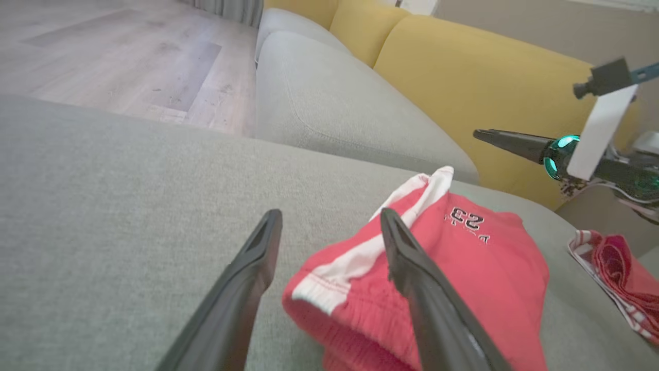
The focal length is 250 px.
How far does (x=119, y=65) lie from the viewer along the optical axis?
1.09 metres

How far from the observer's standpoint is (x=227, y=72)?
1.48 meters

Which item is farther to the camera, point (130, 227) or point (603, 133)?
point (603, 133)

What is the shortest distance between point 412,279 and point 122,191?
0.647 feet

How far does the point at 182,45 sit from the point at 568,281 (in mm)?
2091

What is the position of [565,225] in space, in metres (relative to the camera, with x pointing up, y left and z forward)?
(-0.060, -0.486, 0.501)

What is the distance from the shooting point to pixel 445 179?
12.38 inches

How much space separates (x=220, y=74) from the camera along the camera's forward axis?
1.42 meters

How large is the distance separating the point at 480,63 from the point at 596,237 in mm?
688

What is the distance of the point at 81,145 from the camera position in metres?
0.20

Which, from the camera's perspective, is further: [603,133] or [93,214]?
[603,133]

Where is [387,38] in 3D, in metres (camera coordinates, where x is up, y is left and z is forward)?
(0.882, -0.321, 1.384)

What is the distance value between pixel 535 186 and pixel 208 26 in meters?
2.66

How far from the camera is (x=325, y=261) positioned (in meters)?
0.13

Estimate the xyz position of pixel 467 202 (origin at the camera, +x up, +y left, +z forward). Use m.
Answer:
(-0.007, -0.181, 0.329)

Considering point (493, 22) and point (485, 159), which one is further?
point (493, 22)

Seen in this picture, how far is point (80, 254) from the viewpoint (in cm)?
13.0

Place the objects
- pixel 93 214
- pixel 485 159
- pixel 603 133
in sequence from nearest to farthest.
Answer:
pixel 93 214, pixel 603 133, pixel 485 159

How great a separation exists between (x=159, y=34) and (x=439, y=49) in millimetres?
1715

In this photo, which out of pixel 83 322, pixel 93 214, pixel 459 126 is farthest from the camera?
pixel 459 126

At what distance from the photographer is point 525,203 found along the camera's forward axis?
521mm

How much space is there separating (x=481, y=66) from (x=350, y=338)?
38.24 inches

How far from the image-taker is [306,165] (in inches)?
11.76
